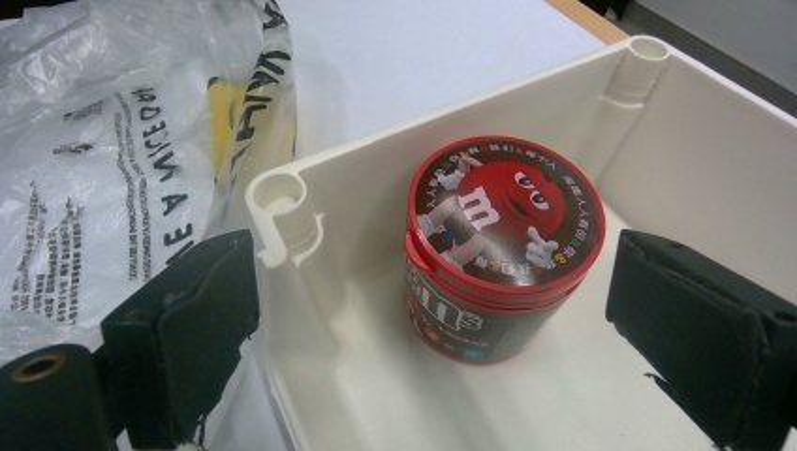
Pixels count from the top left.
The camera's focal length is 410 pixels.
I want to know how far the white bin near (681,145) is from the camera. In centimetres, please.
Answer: 19 cm
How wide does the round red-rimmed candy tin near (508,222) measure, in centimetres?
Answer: 6 cm
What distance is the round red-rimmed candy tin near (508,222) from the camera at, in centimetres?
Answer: 13 cm
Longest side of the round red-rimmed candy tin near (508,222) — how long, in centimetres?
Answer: 9 cm
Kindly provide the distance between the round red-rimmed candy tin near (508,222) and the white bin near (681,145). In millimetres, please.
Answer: 120 mm
